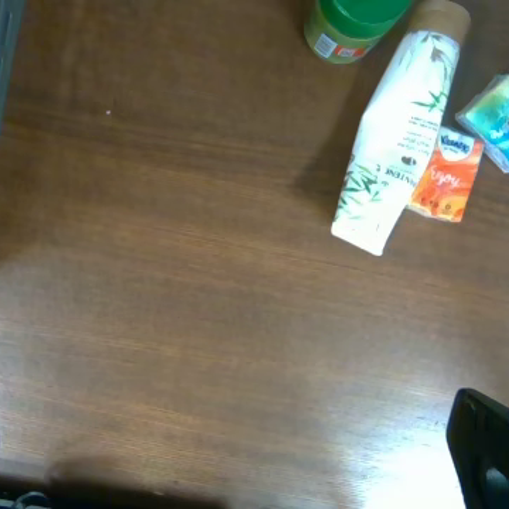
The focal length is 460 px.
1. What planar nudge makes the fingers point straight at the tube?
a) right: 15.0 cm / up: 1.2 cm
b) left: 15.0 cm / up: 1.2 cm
a
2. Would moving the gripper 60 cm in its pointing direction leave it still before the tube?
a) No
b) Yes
a
